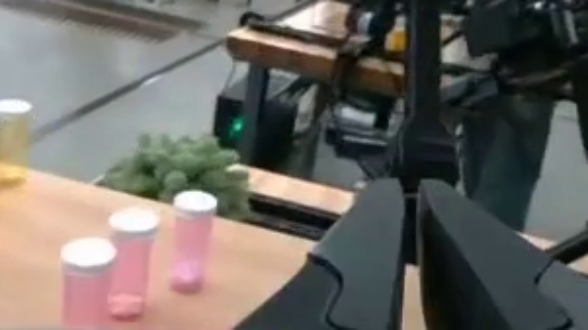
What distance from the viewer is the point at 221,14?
5.380 meters

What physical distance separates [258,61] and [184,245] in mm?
1399

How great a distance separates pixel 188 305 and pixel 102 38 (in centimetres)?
421.8

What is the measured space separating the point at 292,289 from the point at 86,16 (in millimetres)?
5061

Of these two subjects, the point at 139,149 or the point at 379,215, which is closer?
the point at 379,215

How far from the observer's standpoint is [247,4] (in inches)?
217.70

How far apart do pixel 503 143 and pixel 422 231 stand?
75.6cm

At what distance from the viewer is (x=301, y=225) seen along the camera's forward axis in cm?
81.5

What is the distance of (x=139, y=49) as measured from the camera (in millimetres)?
4255

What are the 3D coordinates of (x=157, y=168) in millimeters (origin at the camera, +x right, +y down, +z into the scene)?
(-133, 2, 645)

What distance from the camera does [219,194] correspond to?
2.141 ft

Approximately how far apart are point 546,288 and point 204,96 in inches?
143.50

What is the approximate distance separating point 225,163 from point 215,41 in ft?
13.461

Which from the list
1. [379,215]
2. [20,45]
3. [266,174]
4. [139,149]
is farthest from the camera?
[20,45]

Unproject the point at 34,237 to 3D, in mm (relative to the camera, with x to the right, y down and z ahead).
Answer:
(-174, 48, 456)

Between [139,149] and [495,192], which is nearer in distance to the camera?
[139,149]

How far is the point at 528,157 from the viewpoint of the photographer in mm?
827

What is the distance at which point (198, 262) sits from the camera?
0.422 metres

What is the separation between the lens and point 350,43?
1783mm

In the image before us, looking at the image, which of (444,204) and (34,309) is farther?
(34,309)

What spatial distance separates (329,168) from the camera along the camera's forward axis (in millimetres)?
2772

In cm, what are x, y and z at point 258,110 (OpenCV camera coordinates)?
(-10.3, -16.9, 194.0)

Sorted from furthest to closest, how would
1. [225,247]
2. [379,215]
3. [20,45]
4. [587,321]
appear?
1. [20,45]
2. [225,247]
3. [379,215]
4. [587,321]
